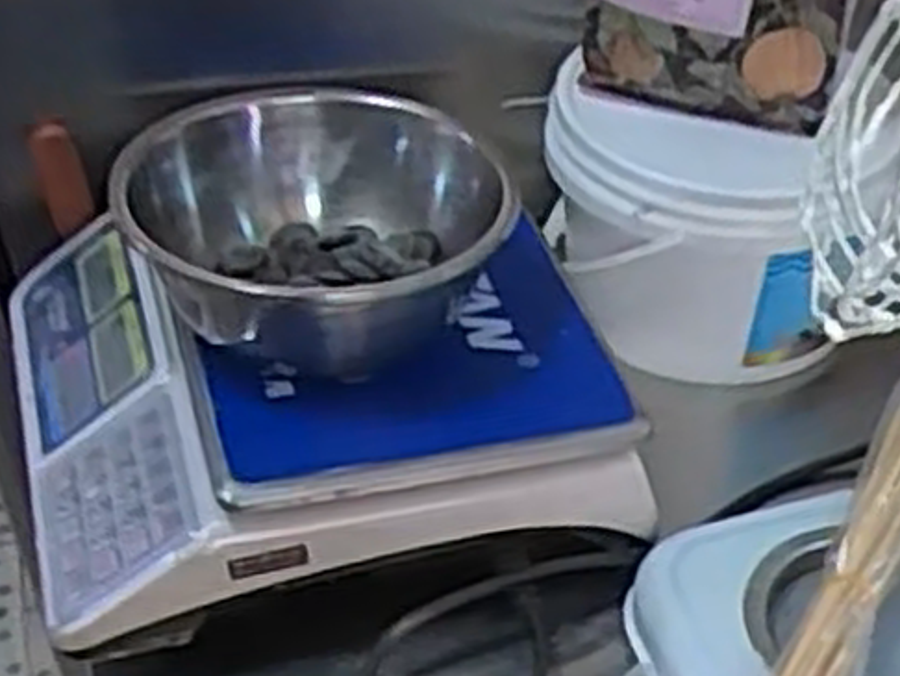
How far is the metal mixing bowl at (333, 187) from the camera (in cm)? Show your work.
Opposite edges: (109, 209), (519, 209)
Physical span ~ 22.4 cm
Span in pixels = 519 - 109 = 410 px
Focal length ~ 1410 px
Depth = focal length * physical span / span in pixels = 1410 * 22.4 / 410 = 77.0 cm
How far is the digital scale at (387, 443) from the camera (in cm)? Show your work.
Opposite edges: (23, 430), (648, 430)
Physical span ~ 36.6 cm
Span in pixels = 648 - 23 = 625 px
Depth = focal length * physical span / span in pixels = 1410 * 36.6 / 625 = 82.6 cm
